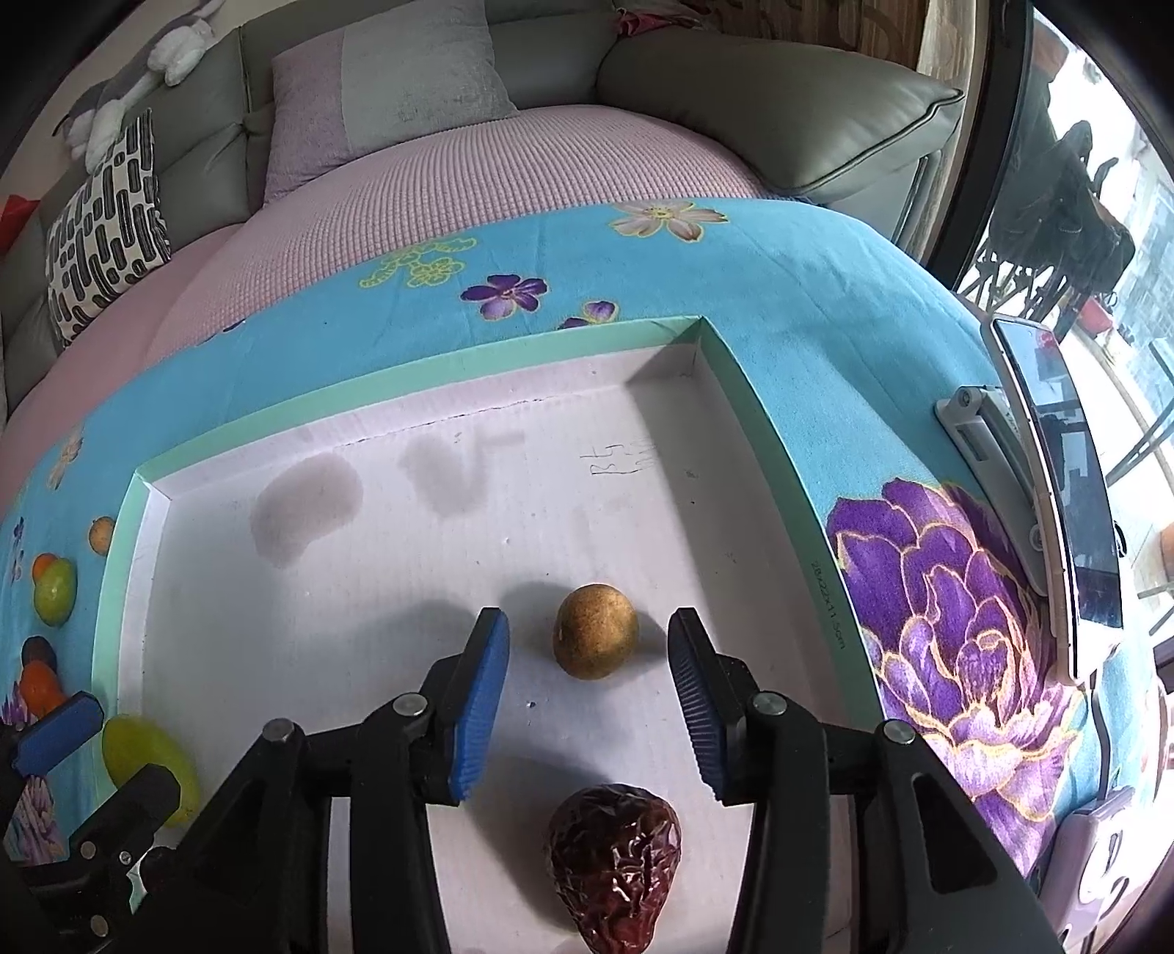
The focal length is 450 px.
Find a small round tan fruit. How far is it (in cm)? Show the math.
Location: (596, 627)
Opposite edges: (563, 602), (623, 662)
Size in pixels = sqrt((623 - 563)^2 + (662 - 602)^2) = 85 px
True size: about 2.3 cm
Distance from the camera = focal length * true size / size in pixels = 450 * 2.3 / 85 = 12.2 cm
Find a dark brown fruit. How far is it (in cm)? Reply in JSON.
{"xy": [613, 839], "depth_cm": 7.9}
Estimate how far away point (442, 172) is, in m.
0.34
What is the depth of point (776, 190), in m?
0.33
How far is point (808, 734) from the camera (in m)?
0.07
